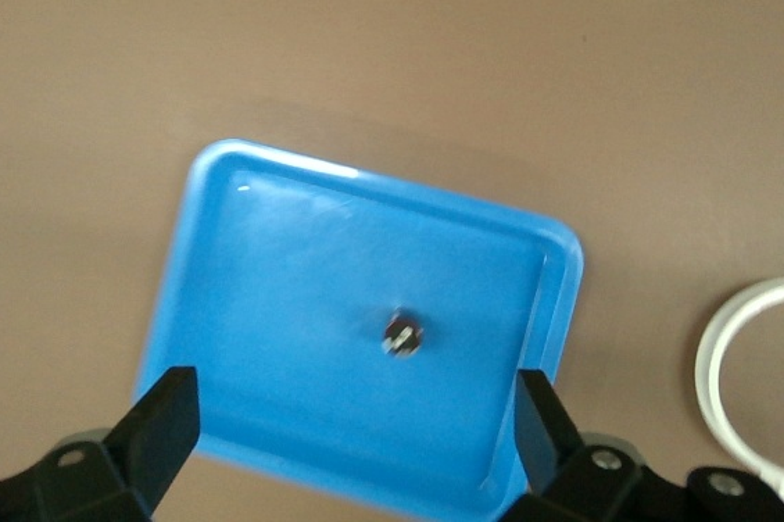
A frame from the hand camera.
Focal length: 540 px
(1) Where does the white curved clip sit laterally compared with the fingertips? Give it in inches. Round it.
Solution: I'd say 13 inches right.
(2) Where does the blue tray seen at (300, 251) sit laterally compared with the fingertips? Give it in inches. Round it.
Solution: I'd say 3 inches left.
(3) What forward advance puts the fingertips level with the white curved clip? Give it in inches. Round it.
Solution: Around 11 inches to go.
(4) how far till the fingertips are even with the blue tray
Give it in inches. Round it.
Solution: 12 inches more.
